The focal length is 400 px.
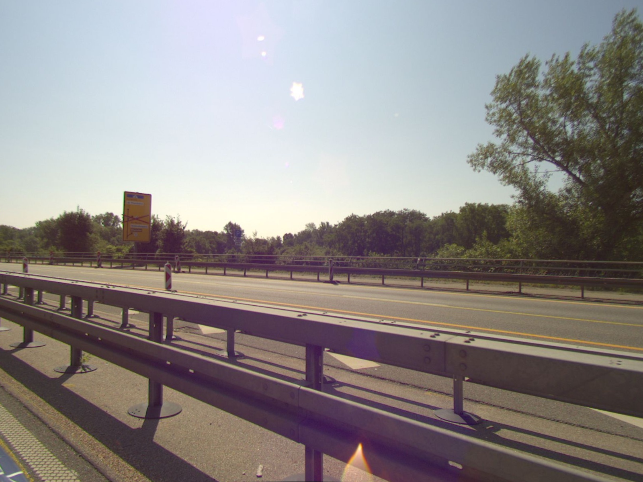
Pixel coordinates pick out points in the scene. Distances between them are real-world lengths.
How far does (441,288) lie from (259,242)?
1861 cm

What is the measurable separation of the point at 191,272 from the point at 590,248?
2396cm

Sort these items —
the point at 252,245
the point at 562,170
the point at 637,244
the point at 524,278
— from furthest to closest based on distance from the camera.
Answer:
1. the point at 252,245
2. the point at 562,170
3. the point at 637,244
4. the point at 524,278

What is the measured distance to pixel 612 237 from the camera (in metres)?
18.8

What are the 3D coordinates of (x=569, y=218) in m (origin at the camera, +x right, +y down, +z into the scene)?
(12.52, -1.13, 21.02)

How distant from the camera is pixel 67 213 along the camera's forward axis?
50455 mm

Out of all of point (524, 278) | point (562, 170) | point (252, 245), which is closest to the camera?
point (524, 278)

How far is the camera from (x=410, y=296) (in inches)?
601

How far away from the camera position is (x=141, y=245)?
4485cm

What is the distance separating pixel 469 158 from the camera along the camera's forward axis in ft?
80.5

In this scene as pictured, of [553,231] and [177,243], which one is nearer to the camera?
[553,231]

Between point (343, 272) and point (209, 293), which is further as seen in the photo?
point (343, 272)

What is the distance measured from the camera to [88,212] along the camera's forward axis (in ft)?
171

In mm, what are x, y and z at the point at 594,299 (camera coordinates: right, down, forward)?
(9343, 1961, 14326)

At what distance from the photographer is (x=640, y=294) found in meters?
15.5

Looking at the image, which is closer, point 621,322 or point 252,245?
point 621,322

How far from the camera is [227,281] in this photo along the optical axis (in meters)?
21.1

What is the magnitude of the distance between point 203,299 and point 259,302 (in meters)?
2.38

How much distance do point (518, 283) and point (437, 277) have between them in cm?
433

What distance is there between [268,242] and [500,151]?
18343 millimetres

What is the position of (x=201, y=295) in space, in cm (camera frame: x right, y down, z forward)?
(-466, 207, 1528)

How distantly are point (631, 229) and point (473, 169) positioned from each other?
27.9ft

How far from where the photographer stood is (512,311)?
11.8 m
